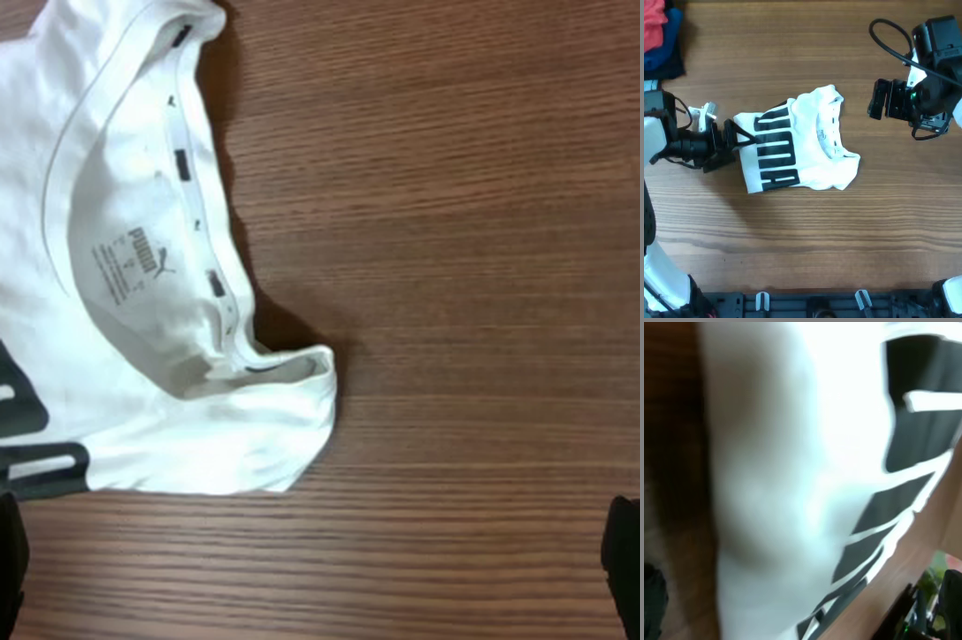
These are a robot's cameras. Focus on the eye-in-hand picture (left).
Q: For alignment with the collar seen at (84, 134), how should the TCP move sideways and vertically in the tool frame? Reply in plain English.
A: 0.104 m left and 0.030 m up should do it.
Q: Depth estimate for the collar seen at (84, 134), please. Reply in plain English.
A: Close to 0.255 m.
